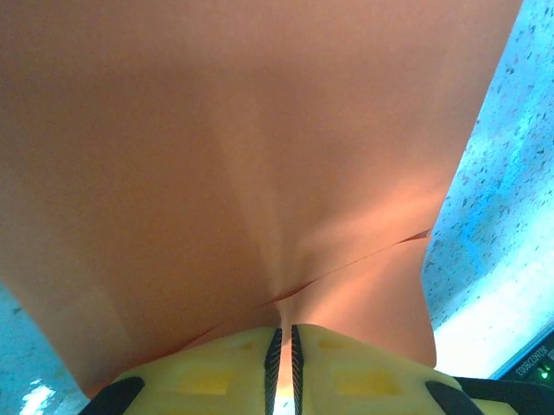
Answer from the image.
Give the depth of the spot at [157, 378] relative to the camera. [cm] -> 6.3 centimeters
Give the depth of the spot at [370, 93] relative to the camera. [cm] -> 6.8 centimeters
Give the depth of the spot at [540, 221] relative to the camera. [cm] -> 16.8 centimeters
Give the depth of the spot at [437, 48] relative to the camera. [cm] -> 7.2 centimeters
Give the depth of the spot at [365, 122] relative to the camera. [cm] -> 7.1 centimeters
